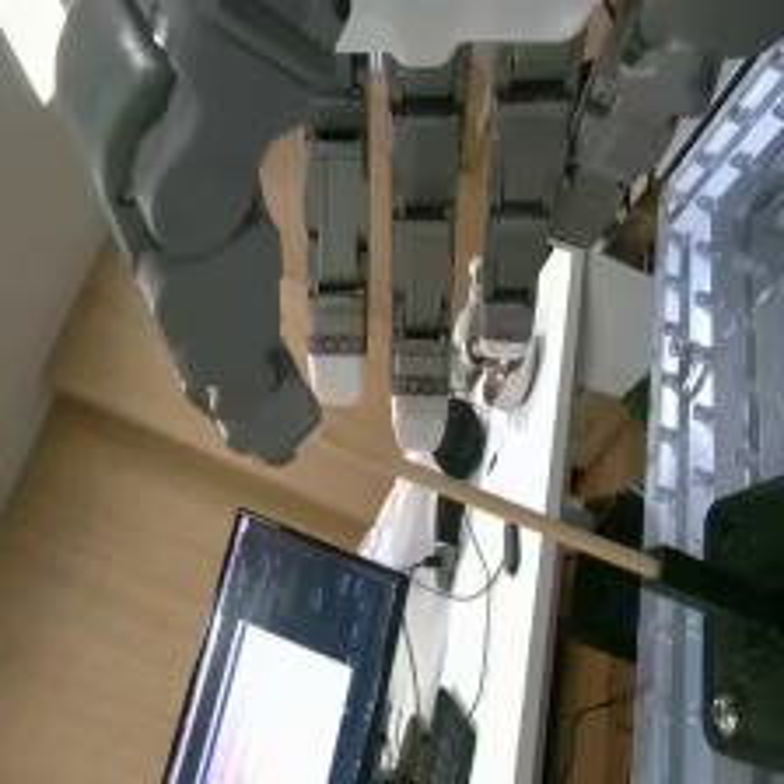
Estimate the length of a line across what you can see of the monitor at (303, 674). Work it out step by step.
Actual size ≈ 31.6 cm
Opposite edges: (205, 647), (383, 697)
Size in pixels = √((383 - 205)² + (697 - 647)²) = 185 px
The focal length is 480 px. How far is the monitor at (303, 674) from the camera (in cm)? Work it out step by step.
Distance = focal length · actual size / size in pixels = 480 · 31.6 / 185 = 82.0 cm
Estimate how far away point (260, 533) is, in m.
0.867
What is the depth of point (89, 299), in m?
2.572
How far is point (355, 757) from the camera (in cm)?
77.5
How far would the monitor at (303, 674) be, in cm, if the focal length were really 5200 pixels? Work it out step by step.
Distance = focal length · actual size / size in pixels = 5200 · 31.6 / 185 = 888.2 cm
